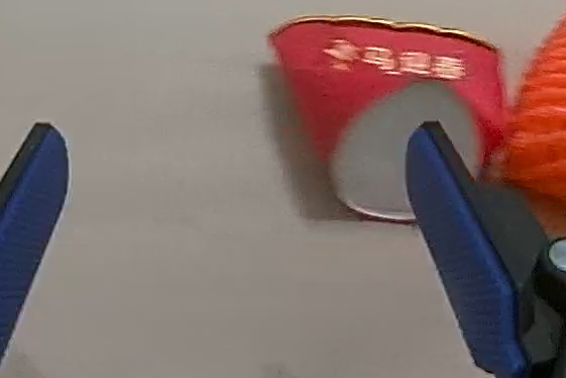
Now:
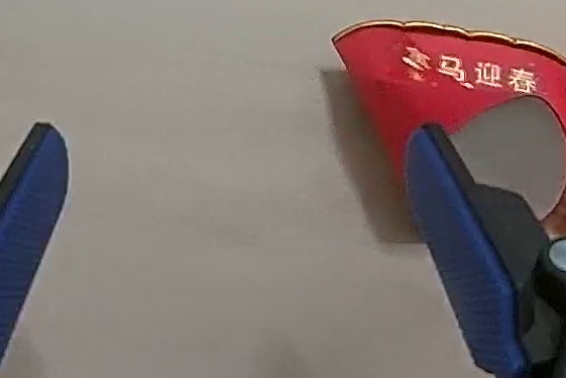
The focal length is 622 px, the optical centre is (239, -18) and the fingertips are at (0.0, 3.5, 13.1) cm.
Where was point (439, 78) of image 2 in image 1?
[364, 67]
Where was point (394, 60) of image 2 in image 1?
[319, 52]
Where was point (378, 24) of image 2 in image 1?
[310, 20]
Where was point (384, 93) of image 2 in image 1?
[313, 84]
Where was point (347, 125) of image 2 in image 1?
[285, 117]
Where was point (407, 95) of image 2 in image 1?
[333, 85]
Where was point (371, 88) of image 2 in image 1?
[301, 80]
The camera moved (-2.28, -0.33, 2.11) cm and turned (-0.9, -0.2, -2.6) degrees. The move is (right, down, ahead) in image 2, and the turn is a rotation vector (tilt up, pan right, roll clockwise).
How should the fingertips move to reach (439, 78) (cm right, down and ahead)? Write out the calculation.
Same point in image 1: (364, 67)
Lens distortion: too large to triangulate
Depth ~ 19.7 cm
Right of the camera ~ 6.6 cm
Down from the camera ~ 3.2 cm
Offset = (right, down, depth) - fingertips = (6.6, 3.2, 19.7) - (0.0, 3.5, 13.1) = (6.6, -0.3, 6.6) cm
Between the fingers? no
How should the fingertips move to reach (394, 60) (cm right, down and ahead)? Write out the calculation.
Same point in image 1: (319, 52)
Lens distortion: small
Corrected for the turn = (319, 52) rotated by (0.9, 0.2, 2.6) degrees = (318, 46)
Disparity in x = 318 - 394 = -76 px
Pixels from centre = 318 - 239 = 79 px
Depth = (focal length * move right - pixels from centre * move ahead) / disparity = (622 * (-2.28) - 79 * 2.11) / (-76) = (-1418.16 - 166.69) / (-76) = -1584.85 / (-76) = 20.9 cm
Right of the camera ~ 5.4 cm
Down from the camera ~ 2.7 cm
Offset = (right, down, depth) - fingertips = (5.4, 2.7, 20.9) - (0.0, 3.5, 13.1) = (5.4, -0.8, 7.8) cm
Between the fingers? no
